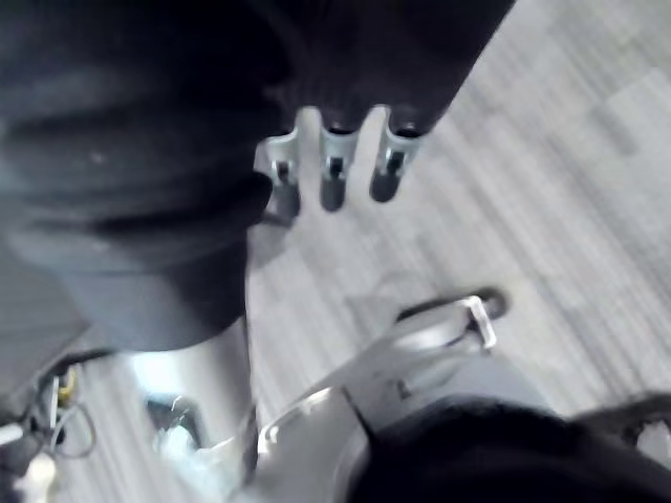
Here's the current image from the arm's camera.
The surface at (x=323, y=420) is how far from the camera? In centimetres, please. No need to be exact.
16 cm

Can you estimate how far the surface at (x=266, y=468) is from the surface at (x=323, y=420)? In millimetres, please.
34 mm

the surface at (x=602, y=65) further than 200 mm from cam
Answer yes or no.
Yes

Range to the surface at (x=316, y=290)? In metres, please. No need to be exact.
0.69 m

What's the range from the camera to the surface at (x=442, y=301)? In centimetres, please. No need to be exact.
58 cm

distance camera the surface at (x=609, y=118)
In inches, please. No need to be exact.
19 in

